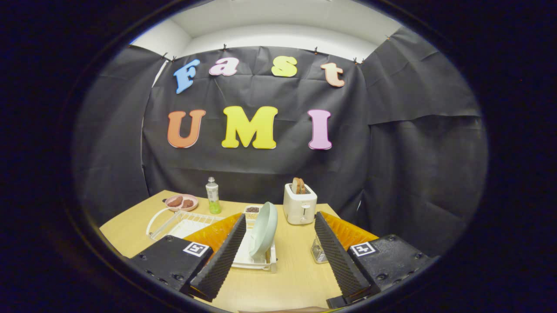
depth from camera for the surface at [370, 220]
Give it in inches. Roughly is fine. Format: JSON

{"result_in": 31}

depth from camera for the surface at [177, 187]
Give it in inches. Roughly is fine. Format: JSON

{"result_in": 31}

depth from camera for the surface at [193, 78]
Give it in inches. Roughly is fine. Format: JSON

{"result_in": 29}

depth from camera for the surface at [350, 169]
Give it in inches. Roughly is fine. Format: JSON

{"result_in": 37}

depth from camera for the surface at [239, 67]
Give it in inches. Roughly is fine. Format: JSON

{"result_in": 31}

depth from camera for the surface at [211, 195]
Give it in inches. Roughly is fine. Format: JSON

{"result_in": 24}

